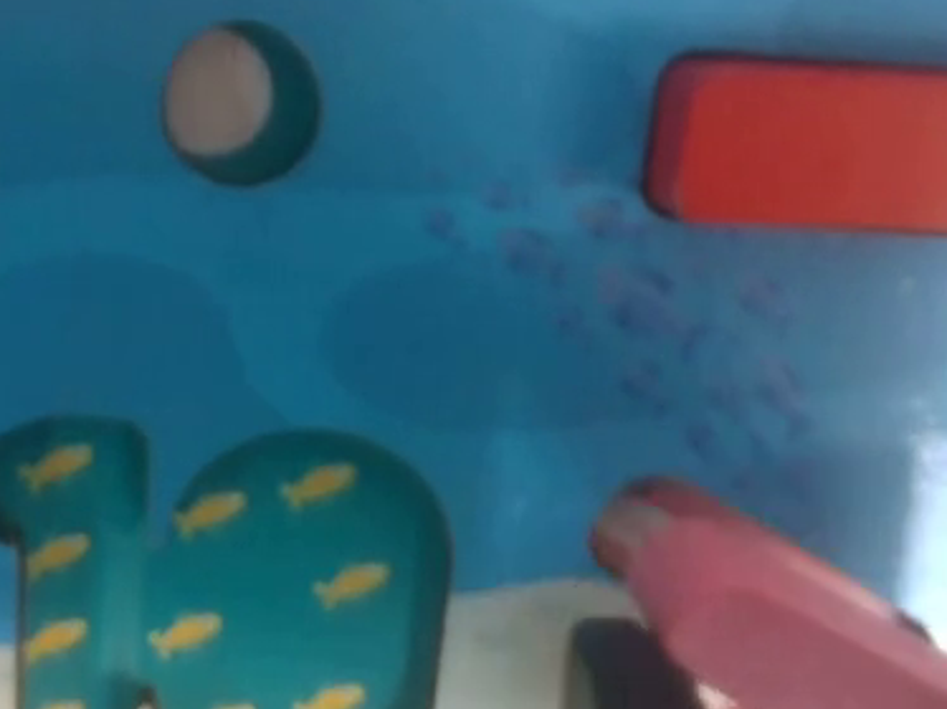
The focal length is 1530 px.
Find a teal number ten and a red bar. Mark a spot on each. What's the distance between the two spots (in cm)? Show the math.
Teal number ten: pixel (219, 616), depth ≈ 14.1 cm
Red bar: pixel (869, 143), depth ≈ 12.1 cm
Difference across the image ≈ 6.5 cm
Depth difference = 14.1 − 12.1 = 2.0 cm
Total distance = √(difference across the image² + depth difference²) = √(6.5² + 2.0²) = 6.8 cm
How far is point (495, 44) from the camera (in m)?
0.12
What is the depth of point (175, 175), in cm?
12.7
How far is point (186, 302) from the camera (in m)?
0.13
